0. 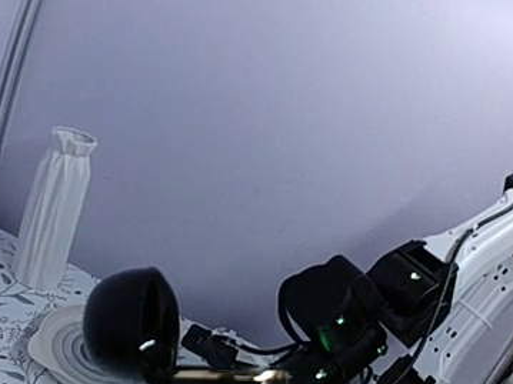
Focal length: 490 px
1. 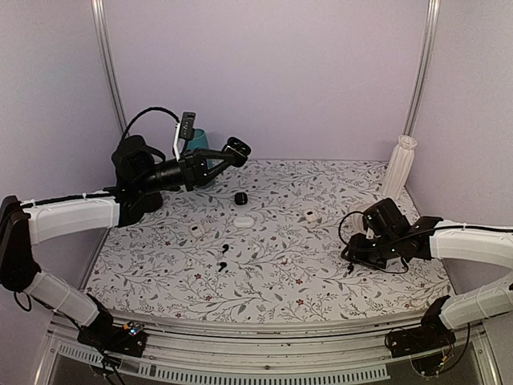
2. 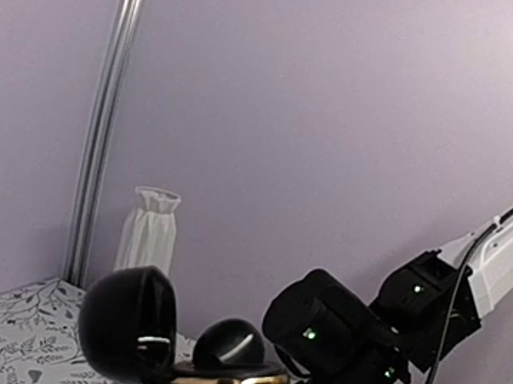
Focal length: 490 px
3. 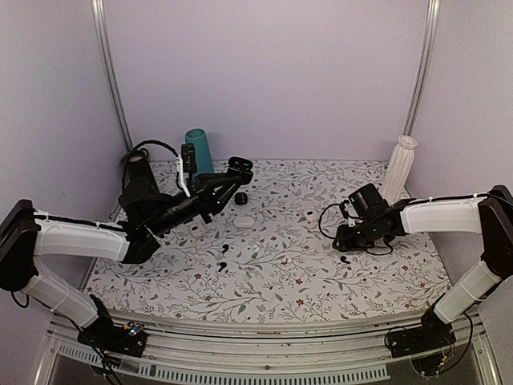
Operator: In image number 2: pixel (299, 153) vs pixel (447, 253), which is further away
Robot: That's pixel (299, 153).
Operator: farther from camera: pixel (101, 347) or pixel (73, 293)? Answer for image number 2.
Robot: I think pixel (73, 293).
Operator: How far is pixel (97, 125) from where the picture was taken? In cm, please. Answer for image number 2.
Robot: 85.5 cm, roughly.
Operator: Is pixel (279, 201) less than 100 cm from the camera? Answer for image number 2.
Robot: yes
